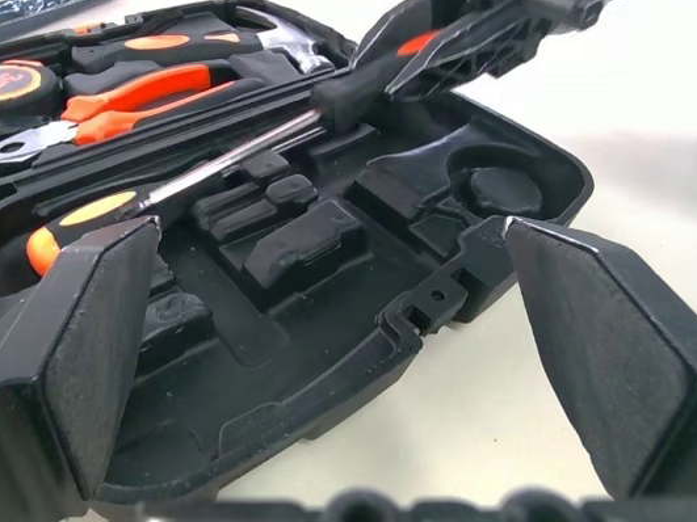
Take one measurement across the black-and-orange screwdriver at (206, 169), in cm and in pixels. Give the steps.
Real size ≈ 16.7 cm
Endpoints: (28, 259), (395, 75)
Apparent size = √((395 − 28)² + (259 − 75)²) = 411 px
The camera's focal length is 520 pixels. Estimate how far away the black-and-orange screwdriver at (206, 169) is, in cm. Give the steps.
Distance = focal length × real size ÷ apparent size = 520 × 16.7 ÷ 411 = 21.1 cm
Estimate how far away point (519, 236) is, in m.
0.101
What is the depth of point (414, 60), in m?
0.222
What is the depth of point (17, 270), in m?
0.183
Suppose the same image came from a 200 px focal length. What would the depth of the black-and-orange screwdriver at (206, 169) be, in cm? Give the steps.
Distance = focal length × real size ÷ apparent size = 200 × 16.7 ÷ 411 = 8.1 cm
